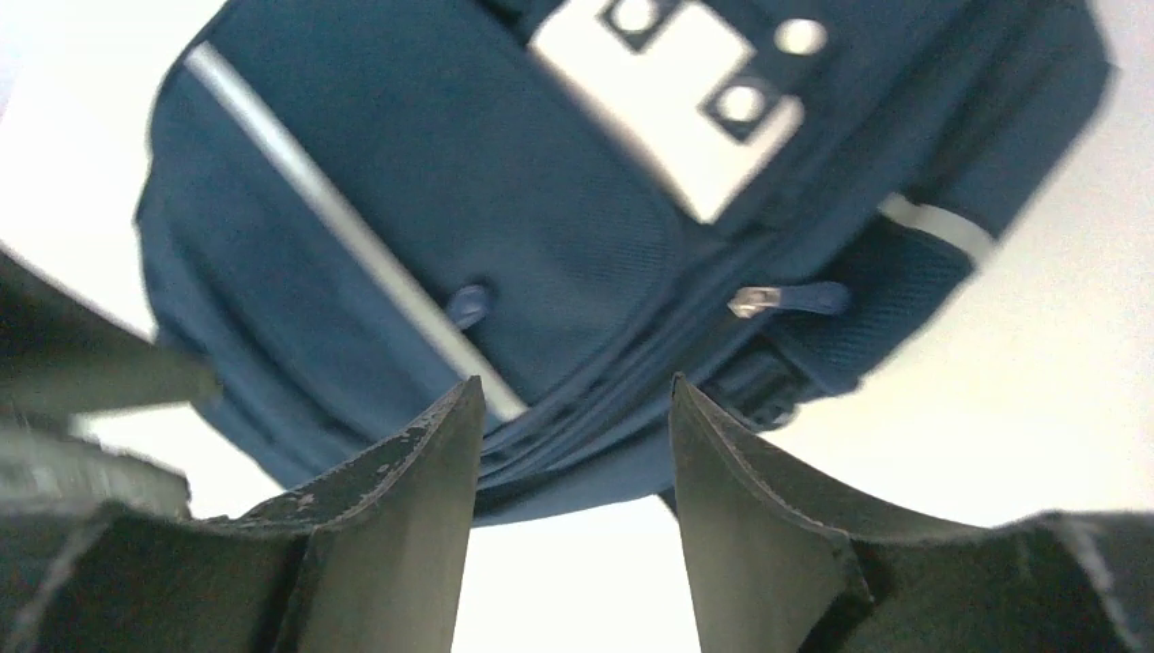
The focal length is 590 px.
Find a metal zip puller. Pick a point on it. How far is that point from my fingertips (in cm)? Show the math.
Where the fingertips would meet: pixel (575, 393), depth ≈ 14.9 cm
Metal zip puller: pixel (788, 299), depth ≈ 23.8 cm
Ahead = object depth - fingertip depth = 23.8 - 14.9 = 8.9 cm
Right of the fingertips ≈ 8.5 cm
Down from the fingertips ≈ -2.8 cm
Total distance = √(ahead² + right² + down²) = √(8.9² + 8.5² + (-2.8)²) = 12.6 cm
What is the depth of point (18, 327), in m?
0.18
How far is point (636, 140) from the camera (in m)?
0.24
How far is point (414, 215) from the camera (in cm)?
24.7
